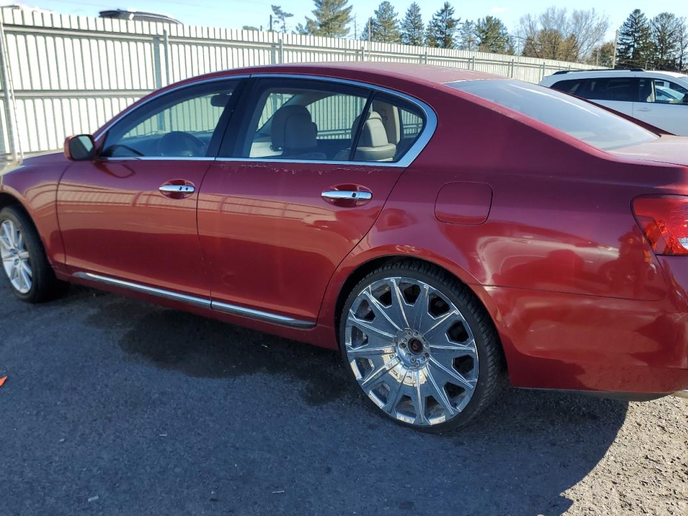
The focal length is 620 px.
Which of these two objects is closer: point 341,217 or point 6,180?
point 341,217

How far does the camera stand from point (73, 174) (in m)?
4.16

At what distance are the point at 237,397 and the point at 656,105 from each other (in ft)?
34.9

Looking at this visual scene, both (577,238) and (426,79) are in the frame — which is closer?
(577,238)

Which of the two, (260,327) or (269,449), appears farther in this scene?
(260,327)

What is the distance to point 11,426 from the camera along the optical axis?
10.1 feet

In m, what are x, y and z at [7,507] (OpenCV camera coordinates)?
(-1.30, 0.97, 2.49)

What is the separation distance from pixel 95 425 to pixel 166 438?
0.39 metres

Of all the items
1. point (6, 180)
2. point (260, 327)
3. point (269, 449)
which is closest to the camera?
point (269, 449)

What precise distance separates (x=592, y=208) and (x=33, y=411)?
2.82 metres

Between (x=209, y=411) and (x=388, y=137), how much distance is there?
163 centimetres

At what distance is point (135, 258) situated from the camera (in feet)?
12.6

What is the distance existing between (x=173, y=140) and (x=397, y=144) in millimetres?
1604

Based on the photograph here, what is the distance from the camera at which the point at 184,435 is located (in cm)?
297

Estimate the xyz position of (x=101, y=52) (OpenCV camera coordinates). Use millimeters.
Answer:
(-4584, -3897, 11861)

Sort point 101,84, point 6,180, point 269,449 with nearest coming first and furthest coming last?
point 269,449 < point 6,180 < point 101,84

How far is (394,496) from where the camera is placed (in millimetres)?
2509

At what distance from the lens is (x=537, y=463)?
8.90ft

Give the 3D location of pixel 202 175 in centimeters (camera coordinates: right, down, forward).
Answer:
(-78, -46, 346)

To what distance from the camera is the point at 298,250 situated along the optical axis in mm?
3098

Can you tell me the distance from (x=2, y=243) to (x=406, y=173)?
352 cm

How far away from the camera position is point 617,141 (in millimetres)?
2854

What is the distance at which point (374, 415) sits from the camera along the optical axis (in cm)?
313
